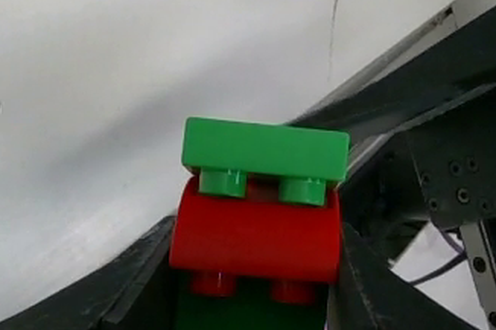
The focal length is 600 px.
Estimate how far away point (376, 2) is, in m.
0.585
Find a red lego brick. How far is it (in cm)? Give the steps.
Pixel: (259, 236)
Endpoints: (174, 230), (340, 250)
Apparent size = sqrt((340 - 174)**2 + (250 - 230)**2) = 167 px
Actual size ~ 3.3 cm
Distance from the camera = focal length * actual size / apparent size = 600 * 3.3 / 167 = 11.9 cm
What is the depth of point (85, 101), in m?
0.355
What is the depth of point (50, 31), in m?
0.340
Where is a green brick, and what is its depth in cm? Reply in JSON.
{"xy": [245, 327], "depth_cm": 12.5}
